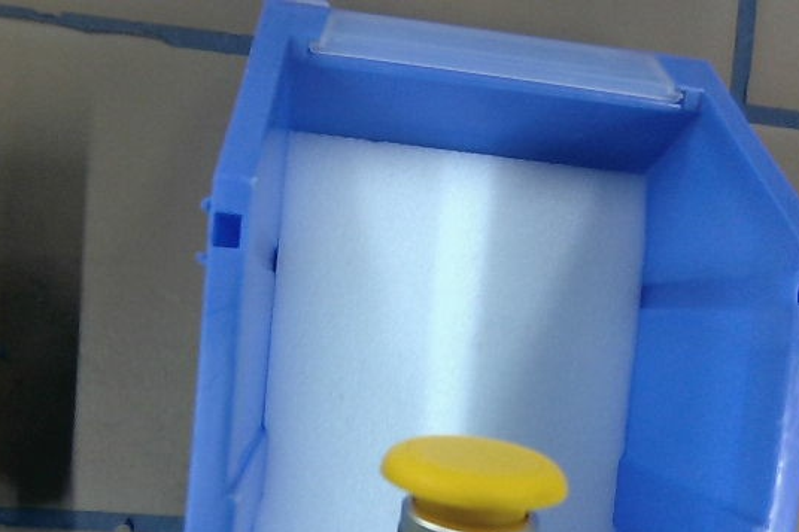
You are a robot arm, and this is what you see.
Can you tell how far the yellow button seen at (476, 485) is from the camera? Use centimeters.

About 14.7cm.

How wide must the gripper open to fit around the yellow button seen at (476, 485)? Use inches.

About 1.6in.

